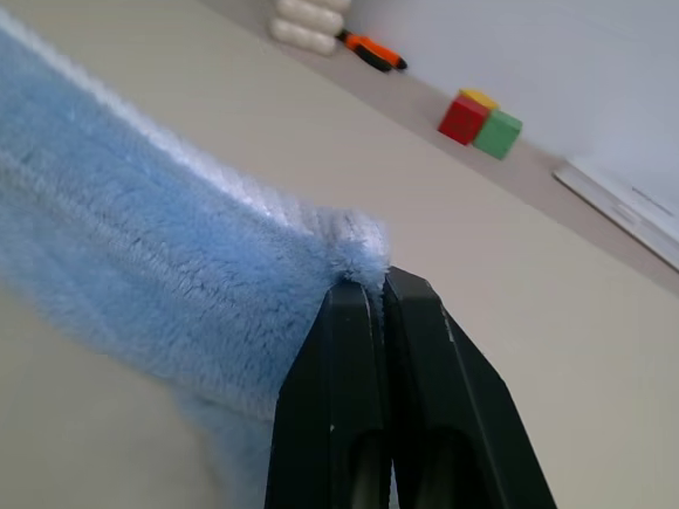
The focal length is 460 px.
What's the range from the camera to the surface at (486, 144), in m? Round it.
I'd say 0.53 metres.
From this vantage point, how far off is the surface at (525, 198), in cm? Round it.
It's 47 centimetres away.
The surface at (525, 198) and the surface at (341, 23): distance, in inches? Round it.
They're about 13 inches apart.
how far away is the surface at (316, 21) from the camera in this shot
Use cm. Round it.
I'd say 56 centimetres.
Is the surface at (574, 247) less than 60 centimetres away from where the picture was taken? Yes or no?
Yes.
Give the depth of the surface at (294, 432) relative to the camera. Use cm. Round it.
I'd estimate 6 centimetres.
